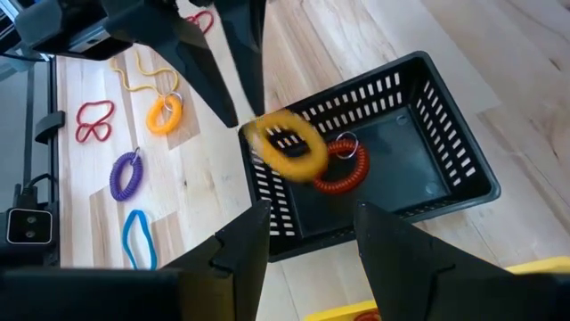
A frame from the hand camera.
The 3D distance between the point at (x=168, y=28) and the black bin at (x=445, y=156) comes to 20.3 cm.
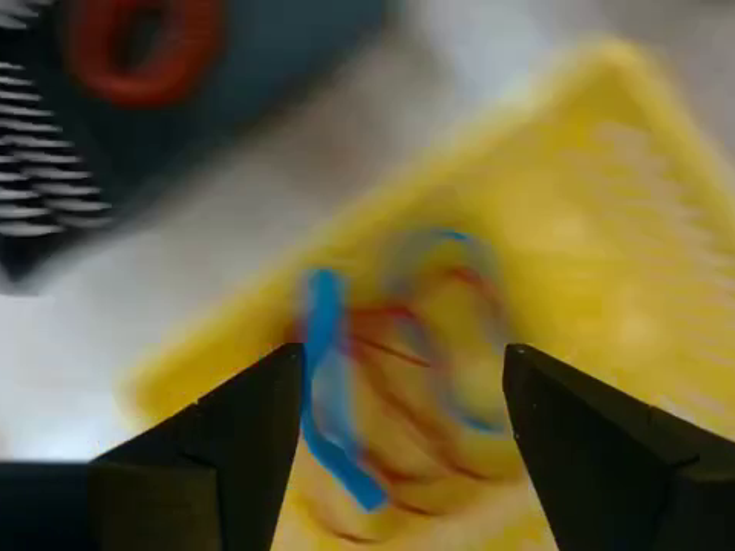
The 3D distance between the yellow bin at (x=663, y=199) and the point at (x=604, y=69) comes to 4.5 cm.
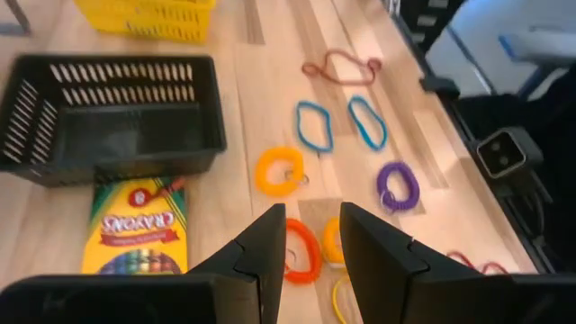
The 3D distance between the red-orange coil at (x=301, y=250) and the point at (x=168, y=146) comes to 15.8 cm.
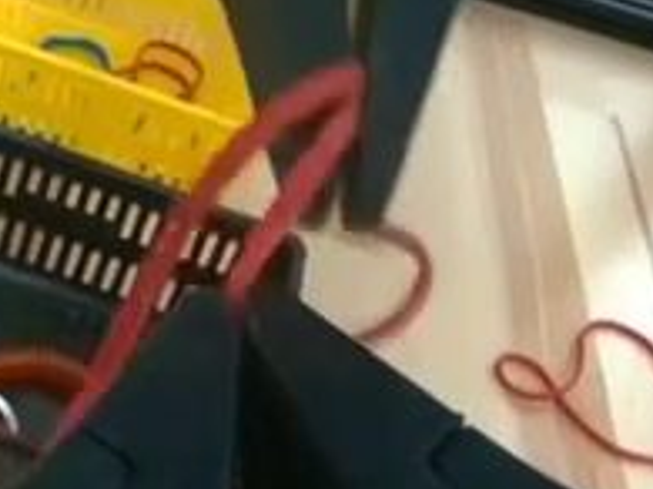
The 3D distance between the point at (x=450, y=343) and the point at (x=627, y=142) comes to 19.5 cm.
